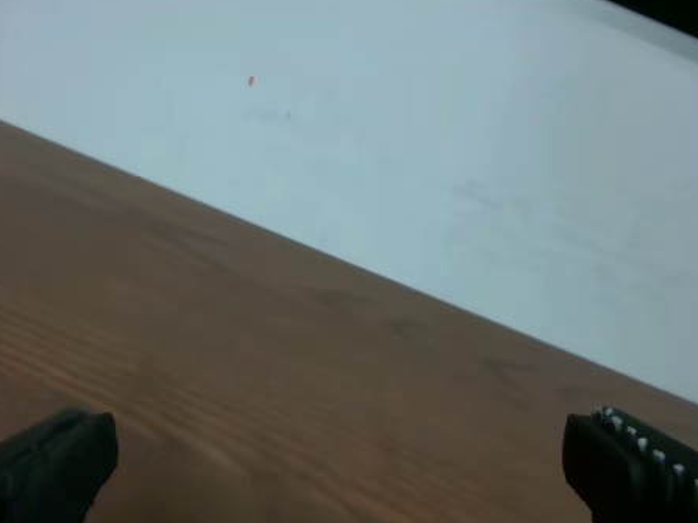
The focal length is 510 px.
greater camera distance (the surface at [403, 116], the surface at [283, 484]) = the surface at [403, 116]
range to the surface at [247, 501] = 12.6 inches
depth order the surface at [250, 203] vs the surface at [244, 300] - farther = the surface at [250, 203]
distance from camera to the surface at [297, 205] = 24.9 inches
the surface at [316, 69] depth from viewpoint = 22.1 inches
